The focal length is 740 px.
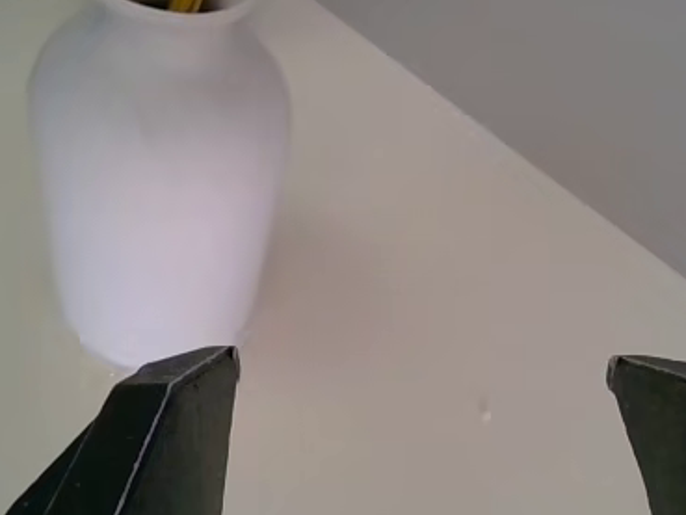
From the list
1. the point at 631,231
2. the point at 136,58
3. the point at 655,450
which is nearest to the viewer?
the point at 655,450

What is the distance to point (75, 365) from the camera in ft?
0.88

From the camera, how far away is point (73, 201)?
22.2 centimetres

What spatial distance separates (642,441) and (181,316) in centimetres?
17.9

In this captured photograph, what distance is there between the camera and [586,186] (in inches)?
16.36

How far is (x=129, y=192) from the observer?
209 millimetres

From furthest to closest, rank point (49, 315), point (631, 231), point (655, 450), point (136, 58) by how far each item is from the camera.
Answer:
point (631, 231) → point (49, 315) → point (136, 58) → point (655, 450)

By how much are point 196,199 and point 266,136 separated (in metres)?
0.03

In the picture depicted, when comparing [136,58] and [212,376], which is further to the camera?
[136,58]

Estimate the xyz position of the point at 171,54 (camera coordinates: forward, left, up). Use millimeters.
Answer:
(186, 42, 50)

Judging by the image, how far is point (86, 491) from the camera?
0.213 ft

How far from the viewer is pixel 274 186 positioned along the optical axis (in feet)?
0.73

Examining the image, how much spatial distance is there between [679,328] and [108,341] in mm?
271

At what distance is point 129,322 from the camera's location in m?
0.25

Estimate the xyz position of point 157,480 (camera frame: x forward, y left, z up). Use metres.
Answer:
(0.069, 0.018, -0.021)

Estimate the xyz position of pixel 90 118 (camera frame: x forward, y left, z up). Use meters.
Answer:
(0.200, 0.067, 0.037)

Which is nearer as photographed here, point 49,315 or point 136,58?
point 136,58

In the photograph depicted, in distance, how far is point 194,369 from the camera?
0.08 meters

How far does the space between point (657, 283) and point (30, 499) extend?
0.37m

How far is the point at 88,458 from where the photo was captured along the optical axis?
0.223ft

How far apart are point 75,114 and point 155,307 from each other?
0.07m

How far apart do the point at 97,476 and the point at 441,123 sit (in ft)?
1.22
